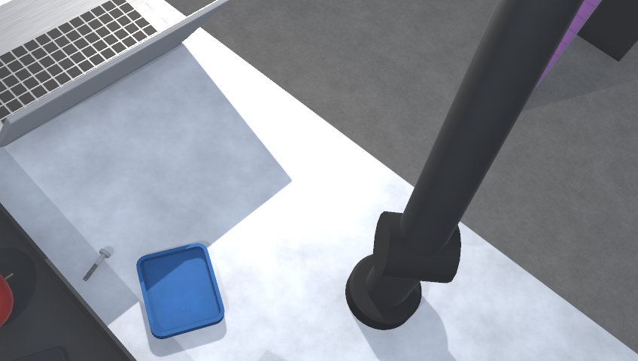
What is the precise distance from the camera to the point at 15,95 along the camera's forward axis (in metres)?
0.89

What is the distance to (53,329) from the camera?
0.75m

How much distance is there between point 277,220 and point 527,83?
0.45m

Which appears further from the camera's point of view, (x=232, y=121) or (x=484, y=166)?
(x=232, y=121)

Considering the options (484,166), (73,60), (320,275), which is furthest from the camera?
(73,60)

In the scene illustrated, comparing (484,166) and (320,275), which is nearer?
(484,166)

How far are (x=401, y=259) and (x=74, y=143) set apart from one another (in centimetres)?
48.9

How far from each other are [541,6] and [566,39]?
136.0 cm

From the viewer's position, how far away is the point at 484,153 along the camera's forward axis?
55.4cm

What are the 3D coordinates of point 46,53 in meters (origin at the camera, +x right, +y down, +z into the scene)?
(-0.395, -0.184, 0.929)

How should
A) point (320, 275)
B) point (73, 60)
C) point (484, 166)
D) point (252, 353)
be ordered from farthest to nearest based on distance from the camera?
1. point (73, 60)
2. point (320, 275)
3. point (252, 353)
4. point (484, 166)

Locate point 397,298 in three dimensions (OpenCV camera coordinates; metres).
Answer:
(0.095, 0.144, 0.777)

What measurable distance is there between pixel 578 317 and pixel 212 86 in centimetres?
61.7

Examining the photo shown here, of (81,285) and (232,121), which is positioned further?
(232,121)

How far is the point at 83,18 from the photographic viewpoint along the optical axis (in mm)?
972

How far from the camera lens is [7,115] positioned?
34.27 inches

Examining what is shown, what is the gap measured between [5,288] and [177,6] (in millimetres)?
1395

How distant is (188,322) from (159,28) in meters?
0.47

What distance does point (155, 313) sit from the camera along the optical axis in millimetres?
781

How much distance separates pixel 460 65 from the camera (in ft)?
6.63

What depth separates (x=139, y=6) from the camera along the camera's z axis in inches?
39.51

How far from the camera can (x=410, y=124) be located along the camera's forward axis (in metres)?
1.87

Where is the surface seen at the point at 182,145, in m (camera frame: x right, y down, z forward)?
(-0.193, -0.049, 0.907)
